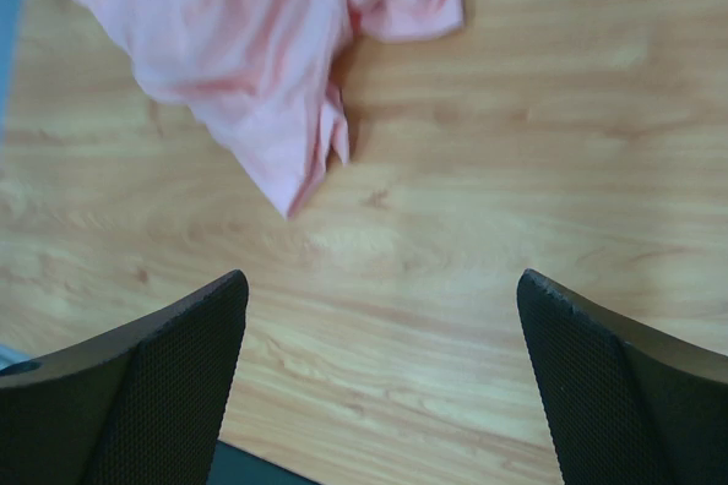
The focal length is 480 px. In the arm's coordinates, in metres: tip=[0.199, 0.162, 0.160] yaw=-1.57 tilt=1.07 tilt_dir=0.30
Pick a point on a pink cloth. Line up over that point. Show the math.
Pink cloth: pixel (251, 50)
Going straight down, the gripper lands at: (510, 283)
Offset right in the image ≈ -0.182 m
Offset up in the image ≈ 0.176 m
Image right, in the arm's axes = (cos(yaw), sin(yaw)) = (cos(-1.57), sin(-1.57)) = (0.001, -1.000)
Image up, in the arm's axes = (-sin(yaw), cos(yaw)) = (1.000, 0.001)
Move = offset right × image right + offset up × image up = -0.182 × (0.001, -1.000) + 0.176 × (1.000, 0.001) = (0.176, 0.182) m
New position = tip + move = (0.199, 0.162) + (0.176, 0.182) = (0.375, 0.344) m
Distance to move = √(0.176² + 0.182²) = 0.253 m
Lined up already (within 0.02 m)? 0.253 ≥ 0.02, so no
